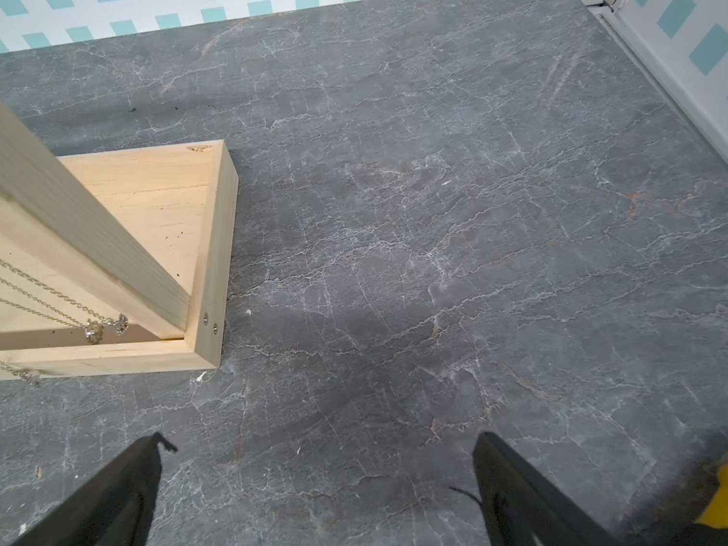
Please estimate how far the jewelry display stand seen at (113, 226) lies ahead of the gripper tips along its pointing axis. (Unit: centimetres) 5.6
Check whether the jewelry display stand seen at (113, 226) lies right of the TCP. no
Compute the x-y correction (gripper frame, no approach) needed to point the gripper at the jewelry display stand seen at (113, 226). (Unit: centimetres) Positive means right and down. (-7.9, -4.9)
